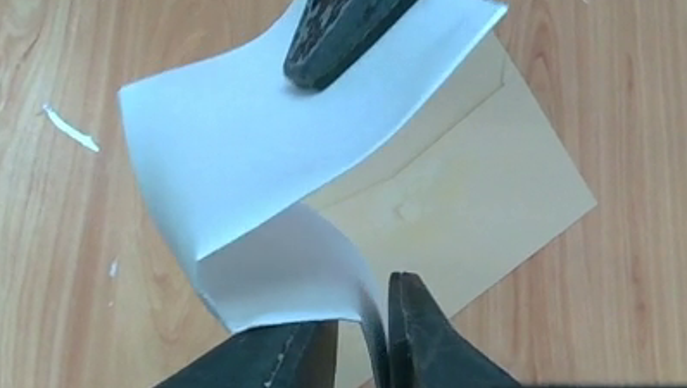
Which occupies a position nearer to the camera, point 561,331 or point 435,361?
point 435,361

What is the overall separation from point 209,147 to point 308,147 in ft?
0.061

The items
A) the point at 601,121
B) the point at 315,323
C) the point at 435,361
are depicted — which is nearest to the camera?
the point at 435,361

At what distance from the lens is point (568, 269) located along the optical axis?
0.432 meters

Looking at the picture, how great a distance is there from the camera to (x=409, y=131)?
1.365 feet

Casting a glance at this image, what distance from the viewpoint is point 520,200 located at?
43.1 cm

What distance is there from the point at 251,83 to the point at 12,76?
0.266m

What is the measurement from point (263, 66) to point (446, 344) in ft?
0.216

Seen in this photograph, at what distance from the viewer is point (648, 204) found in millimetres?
460

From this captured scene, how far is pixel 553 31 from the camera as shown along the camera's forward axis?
46.5cm

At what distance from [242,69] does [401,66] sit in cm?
3.9

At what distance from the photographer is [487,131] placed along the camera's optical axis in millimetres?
433

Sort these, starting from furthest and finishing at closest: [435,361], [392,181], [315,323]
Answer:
[392,181]
[315,323]
[435,361]

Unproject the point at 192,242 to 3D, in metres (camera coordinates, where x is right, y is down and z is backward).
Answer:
(-0.022, 0.007, -0.111)

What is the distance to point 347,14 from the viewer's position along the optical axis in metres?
0.117

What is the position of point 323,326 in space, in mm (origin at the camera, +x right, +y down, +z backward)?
(-3, 22, -124)

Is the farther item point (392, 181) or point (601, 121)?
point (601, 121)

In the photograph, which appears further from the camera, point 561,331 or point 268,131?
point 561,331

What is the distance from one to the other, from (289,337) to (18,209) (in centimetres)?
28.0

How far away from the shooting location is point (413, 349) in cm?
9.9

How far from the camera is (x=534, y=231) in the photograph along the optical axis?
0.430 m

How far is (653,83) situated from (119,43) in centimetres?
33.5

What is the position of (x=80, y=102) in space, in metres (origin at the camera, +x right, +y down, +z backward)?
(-0.127, -0.044, -0.368)
